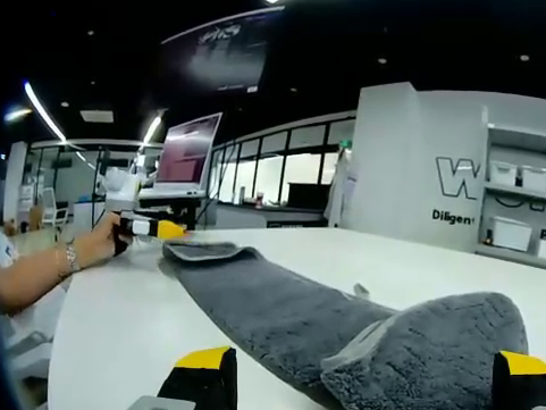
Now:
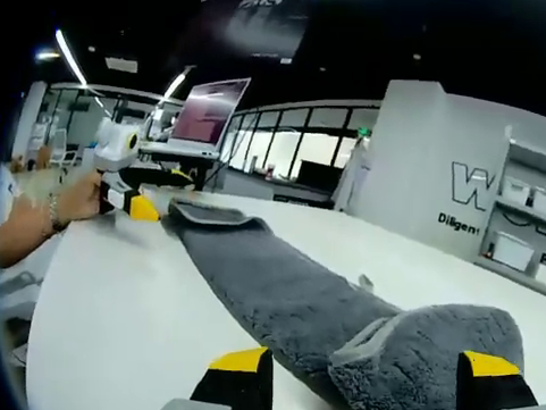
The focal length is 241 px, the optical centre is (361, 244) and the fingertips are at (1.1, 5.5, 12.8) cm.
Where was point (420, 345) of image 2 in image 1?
[412, 341]
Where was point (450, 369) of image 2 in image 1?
[445, 361]
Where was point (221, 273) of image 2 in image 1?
[219, 304]
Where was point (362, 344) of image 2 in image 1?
[353, 348]
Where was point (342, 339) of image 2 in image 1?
[337, 347]
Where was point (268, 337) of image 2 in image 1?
[267, 356]
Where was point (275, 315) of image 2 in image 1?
[271, 334]
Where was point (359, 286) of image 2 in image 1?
[354, 296]
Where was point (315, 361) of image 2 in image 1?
[312, 372]
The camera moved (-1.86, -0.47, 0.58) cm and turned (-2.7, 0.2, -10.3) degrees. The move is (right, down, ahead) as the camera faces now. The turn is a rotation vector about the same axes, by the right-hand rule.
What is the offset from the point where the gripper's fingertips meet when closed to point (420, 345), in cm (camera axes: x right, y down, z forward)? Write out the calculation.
Match in image 1: (412, 341)
Lens distortion: too large to triangulate
Depth ≈ 15.8 cm
Right of the camera ≈ 4.2 cm
Down from the camera ≈ 7.3 cm
From the fingertips = (right, down, depth) − fingertips = (4.2, 7.3, 15.8) − (1.1, 5.5, 12.8) = (3.1, 1.8, 3.0) cm
Would closing now pinch that exact spot? no
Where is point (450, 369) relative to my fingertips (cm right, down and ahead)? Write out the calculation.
Match in image 1: (445, 361)
Lens distortion: too large to triangulate
Depth ≈ 13.9 cm
Right of the camera ≈ 6.0 cm
Down from the camera ≈ 8.5 cm
From the fingertips = (right, down, depth) − fingertips = (6.0, 8.5, 13.9) − (1.1, 5.5, 12.8) = (4.9, 3.0, 1.1) cm
Would closing now pinch that exact spot? no
